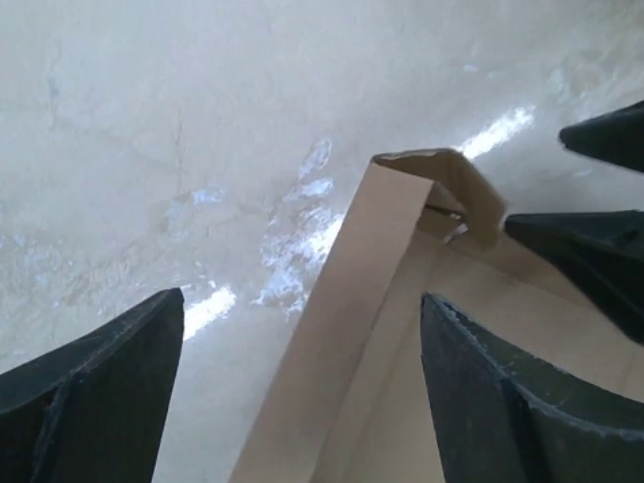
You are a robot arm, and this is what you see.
1. At what distance from the camera does the raised cardboard wall at pixel x=347, y=334 appear? Answer in a sentence.
The distance from the camera to the raised cardboard wall at pixel x=347, y=334 is 19.7 centimetres.
2. Distance of the spot at pixel x=167, y=434 from the lens? Answer in a sentence.
The distance from the camera to the spot at pixel x=167, y=434 is 33.6 centimetres.
3. please estimate depth for the spot at pixel x=635, y=44
Answer in a sentence.
Relative to the camera, the spot at pixel x=635, y=44 sits at a depth of 33.7 centimetres.
